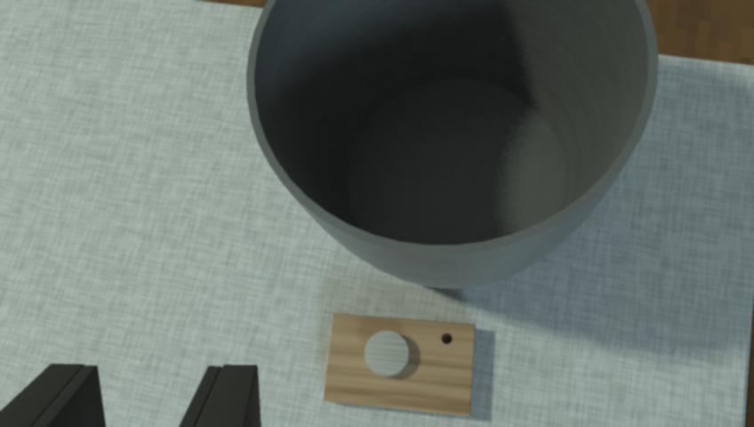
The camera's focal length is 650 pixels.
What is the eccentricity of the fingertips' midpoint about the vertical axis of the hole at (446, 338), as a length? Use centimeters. 5cm
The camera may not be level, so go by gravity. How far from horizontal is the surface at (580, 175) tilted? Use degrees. 79 deg
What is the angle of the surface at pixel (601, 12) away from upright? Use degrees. 2 deg
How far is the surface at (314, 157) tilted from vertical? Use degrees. 8 deg
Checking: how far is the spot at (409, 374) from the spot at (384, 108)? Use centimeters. 15cm
